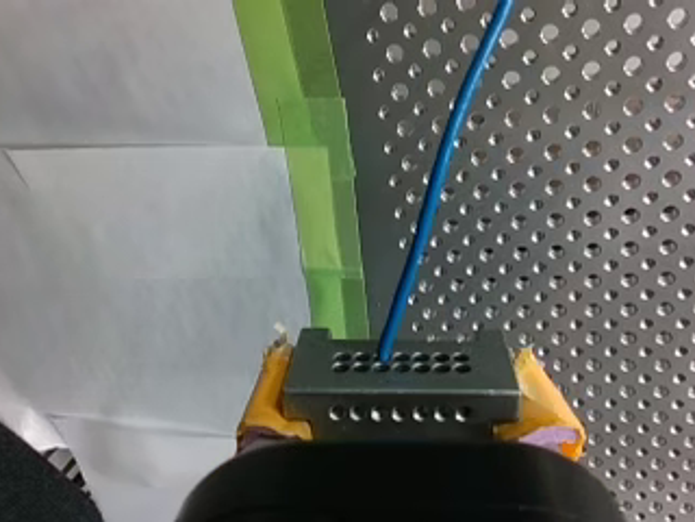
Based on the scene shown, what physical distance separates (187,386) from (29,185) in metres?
0.18

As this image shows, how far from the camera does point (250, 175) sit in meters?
0.41

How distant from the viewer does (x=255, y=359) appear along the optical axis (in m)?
0.48

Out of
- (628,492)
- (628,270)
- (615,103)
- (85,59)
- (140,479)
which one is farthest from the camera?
(140,479)

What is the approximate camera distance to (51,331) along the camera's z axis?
53.7 centimetres

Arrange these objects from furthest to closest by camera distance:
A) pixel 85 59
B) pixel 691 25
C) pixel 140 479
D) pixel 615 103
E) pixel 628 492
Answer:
pixel 140 479, pixel 628 492, pixel 85 59, pixel 615 103, pixel 691 25

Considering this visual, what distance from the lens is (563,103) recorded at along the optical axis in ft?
1.11

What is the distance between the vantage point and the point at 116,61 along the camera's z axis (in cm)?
40.0

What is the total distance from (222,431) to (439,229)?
26.1 centimetres

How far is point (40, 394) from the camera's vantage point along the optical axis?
1.925 feet

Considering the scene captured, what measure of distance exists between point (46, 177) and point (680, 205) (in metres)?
0.40

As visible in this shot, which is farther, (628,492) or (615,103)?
(628,492)

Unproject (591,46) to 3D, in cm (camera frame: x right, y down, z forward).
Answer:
(12.2, -10.7, 32.3)

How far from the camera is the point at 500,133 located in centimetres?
35.4

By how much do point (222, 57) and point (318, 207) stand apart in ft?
0.33

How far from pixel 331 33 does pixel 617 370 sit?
26.5cm

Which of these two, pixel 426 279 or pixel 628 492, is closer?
pixel 426 279

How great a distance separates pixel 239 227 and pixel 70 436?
0.31 meters

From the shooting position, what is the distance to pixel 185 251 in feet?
1.49

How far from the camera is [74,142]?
1.440ft

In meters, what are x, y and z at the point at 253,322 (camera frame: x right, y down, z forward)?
(-0.067, 0.044, 0.467)

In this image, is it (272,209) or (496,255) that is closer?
(496,255)

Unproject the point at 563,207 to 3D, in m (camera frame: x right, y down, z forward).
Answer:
(0.122, -0.030, 0.363)
